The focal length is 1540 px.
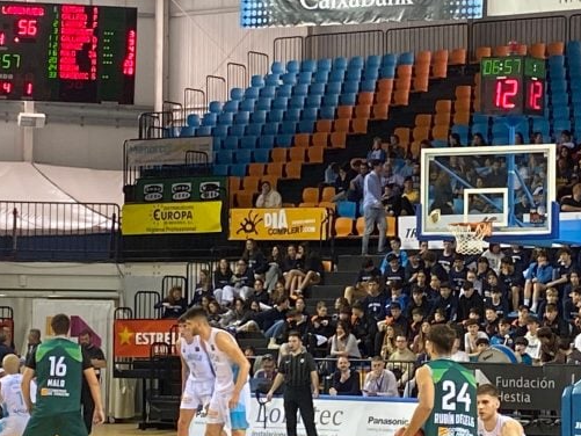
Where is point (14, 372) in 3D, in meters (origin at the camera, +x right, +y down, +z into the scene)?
(-2.91, 1.63, 16.35)

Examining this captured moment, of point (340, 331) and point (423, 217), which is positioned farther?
point (340, 331)

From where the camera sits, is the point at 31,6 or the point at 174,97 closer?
the point at 31,6

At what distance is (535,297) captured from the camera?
24075 millimetres

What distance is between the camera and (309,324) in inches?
1025

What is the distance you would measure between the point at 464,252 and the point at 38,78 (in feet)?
43.1

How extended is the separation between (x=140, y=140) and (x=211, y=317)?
7.65m

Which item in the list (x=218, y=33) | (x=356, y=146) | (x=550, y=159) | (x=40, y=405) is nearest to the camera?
(x=40, y=405)

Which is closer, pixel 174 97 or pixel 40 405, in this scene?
pixel 40 405

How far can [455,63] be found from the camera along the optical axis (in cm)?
3452

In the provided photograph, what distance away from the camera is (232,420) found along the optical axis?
630 inches

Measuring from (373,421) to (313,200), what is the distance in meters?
10.3

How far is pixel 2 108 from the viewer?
130 ft

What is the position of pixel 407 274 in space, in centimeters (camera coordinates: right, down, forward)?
(203, 98, 2665)

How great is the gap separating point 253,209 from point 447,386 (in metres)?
20.8

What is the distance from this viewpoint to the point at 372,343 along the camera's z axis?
24980 mm

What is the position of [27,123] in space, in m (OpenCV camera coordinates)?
(-6.10, -2.19, 36.06)

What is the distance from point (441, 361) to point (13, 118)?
30.7 metres

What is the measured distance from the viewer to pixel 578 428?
19.8 metres

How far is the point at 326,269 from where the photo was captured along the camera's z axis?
29160mm

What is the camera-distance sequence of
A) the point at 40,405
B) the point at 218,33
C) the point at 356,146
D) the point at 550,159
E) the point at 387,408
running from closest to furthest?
1. the point at 40,405
2. the point at 550,159
3. the point at 387,408
4. the point at 356,146
5. the point at 218,33

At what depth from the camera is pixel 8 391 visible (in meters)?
16.0

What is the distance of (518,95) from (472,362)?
5.47 m
